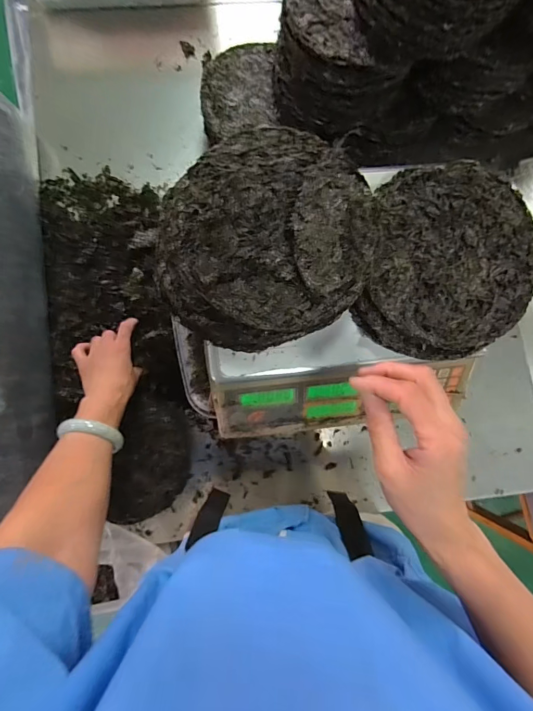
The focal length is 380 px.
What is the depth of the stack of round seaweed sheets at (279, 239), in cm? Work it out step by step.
Edge pixels: (265, 126), (265, 350)
Physical size ≈ 21.5 cm
Apparent size = 350 - 126 = 224 px
Depth = focal length * physical size / apparent size = 380 * 21.5 / 224 = 36.5 cm
